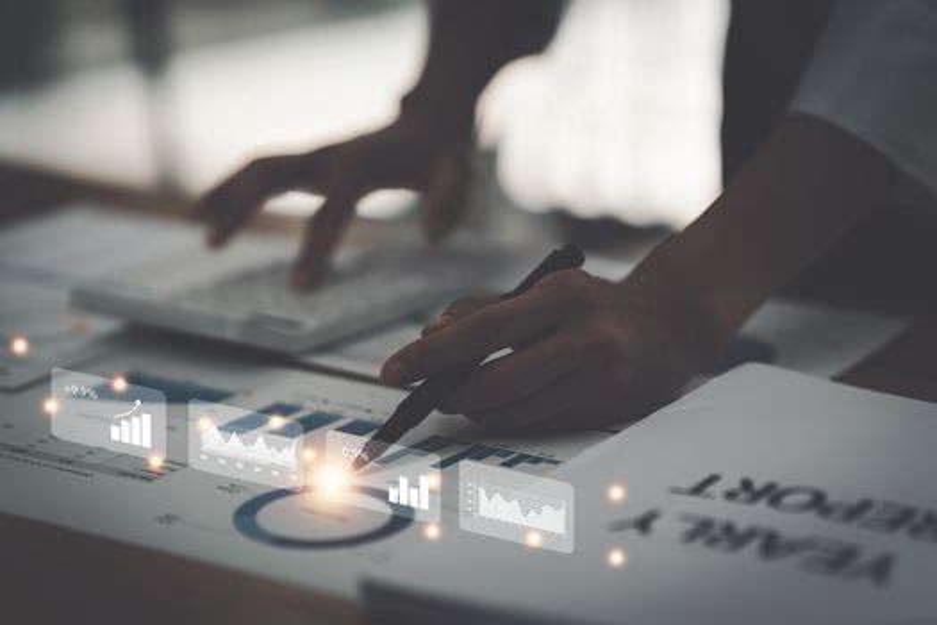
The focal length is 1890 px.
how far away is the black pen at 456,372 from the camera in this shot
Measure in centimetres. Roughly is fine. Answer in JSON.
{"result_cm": 86}

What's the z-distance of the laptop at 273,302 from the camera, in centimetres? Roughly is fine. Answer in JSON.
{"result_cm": 103}

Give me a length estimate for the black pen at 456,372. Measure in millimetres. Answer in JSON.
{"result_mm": 142}

